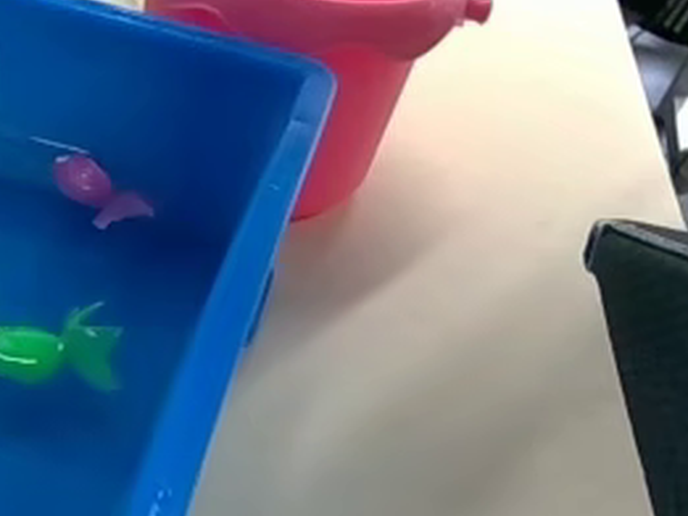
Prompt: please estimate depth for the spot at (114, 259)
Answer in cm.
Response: 31.1 cm

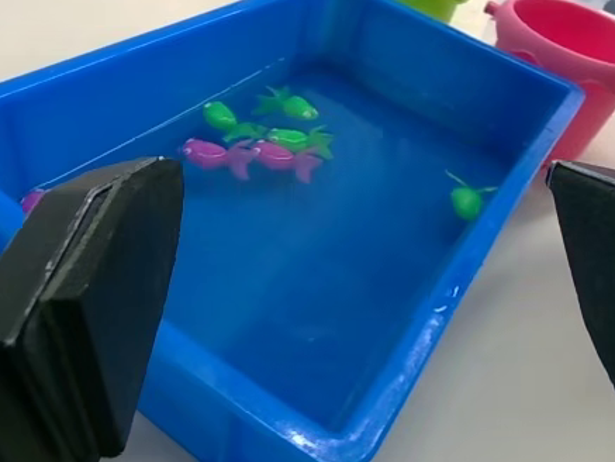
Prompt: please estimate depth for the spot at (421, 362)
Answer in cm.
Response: 17.0 cm

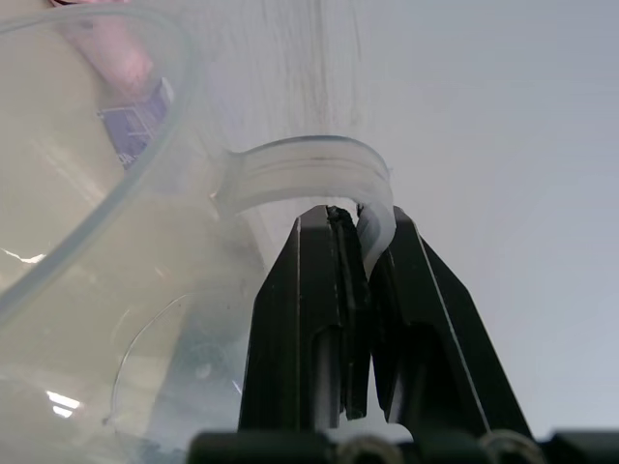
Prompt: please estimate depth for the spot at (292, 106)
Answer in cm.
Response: 65.8 cm

